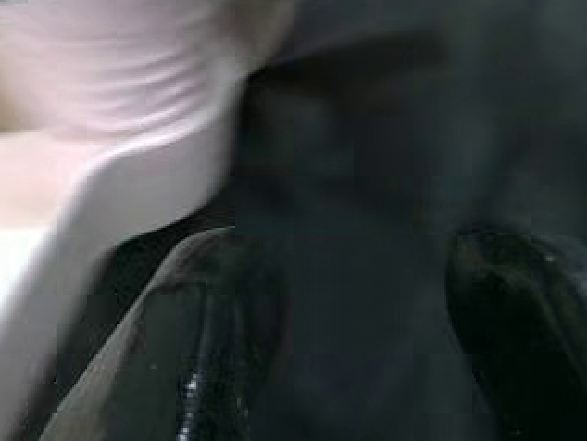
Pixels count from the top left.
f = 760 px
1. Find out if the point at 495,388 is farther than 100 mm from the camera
No.
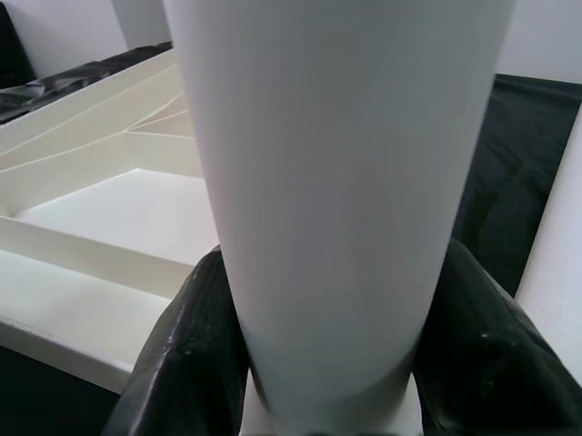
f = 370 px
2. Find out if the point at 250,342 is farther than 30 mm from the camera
Yes.
